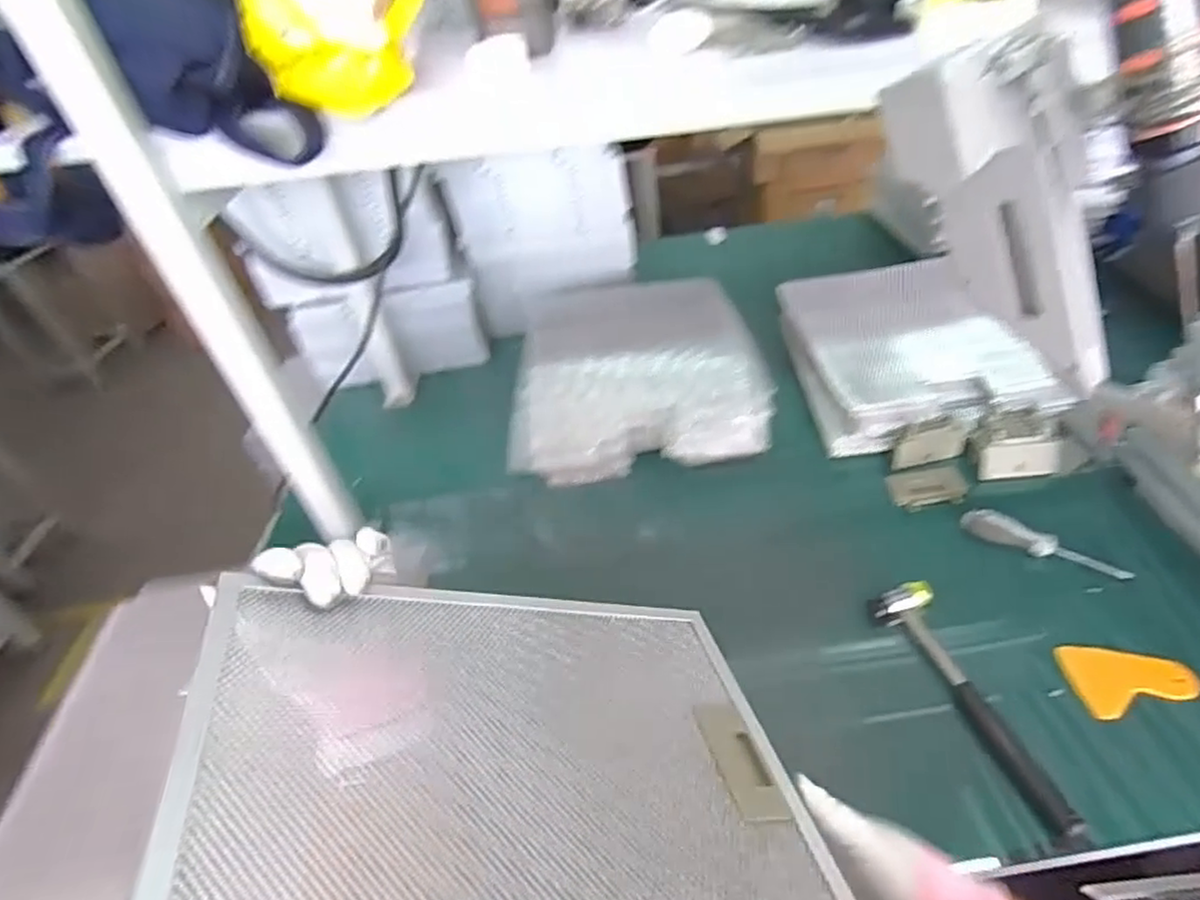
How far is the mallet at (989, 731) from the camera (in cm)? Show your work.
Edge pixels: (888, 589), (1085, 833)
Real size across the line of sight ≈ 28.1 cm
Size in the image = √((1085 - 888)² + (833 - 589)²) = 314 px
Focal length ≈ 670 px
Distance = focal length × real size / size in the image = 670 × 28.1 / 314 = 60.0 cm
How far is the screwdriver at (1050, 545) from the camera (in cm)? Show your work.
Edge pixels: (960, 518), (1132, 572)
Real size across the line of sight ≈ 19.1 cm
Size in the image = √((1132 - 960)² + (572 - 518)²) = 180 px
Distance = focal length × real size / size in the image = 670 × 19.1 / 180 = 71.1 cm
